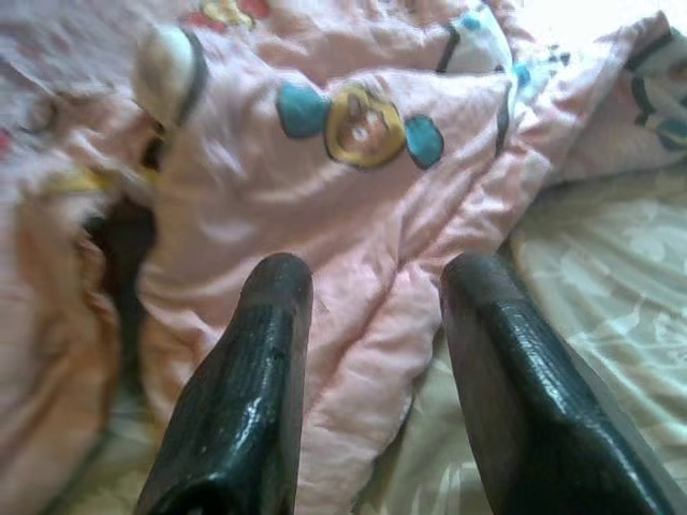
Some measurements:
sensor-to-surface at (x=627, y=211) distance:
15 in
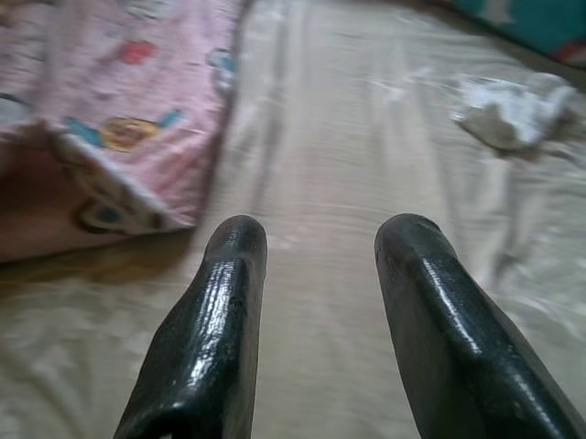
sensor-to-surface at (x=580, y=315) distance:
14 in
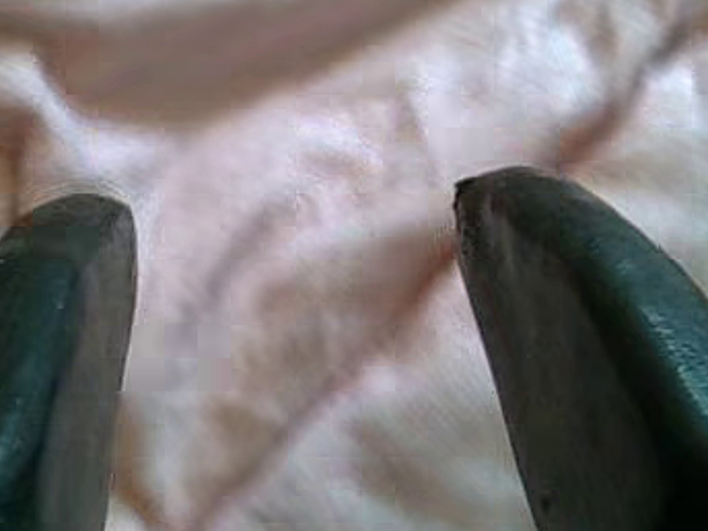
sensor-to-surface at (x=447, y=153) distance:
7 in
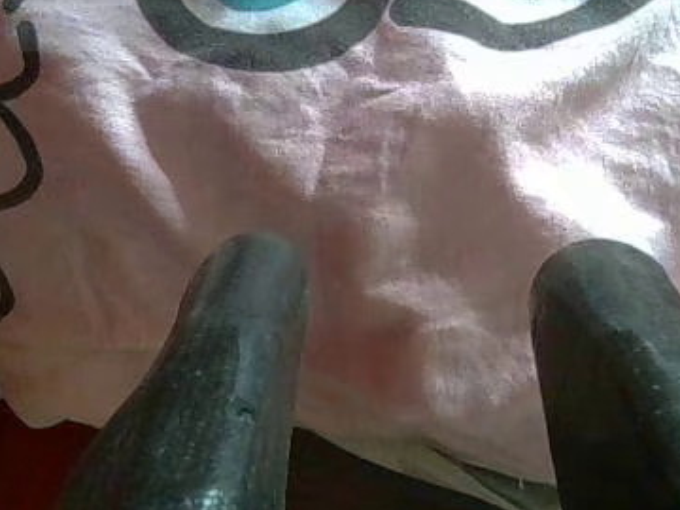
sensor-to-surface at (x=537, y=93) distance:
7 in
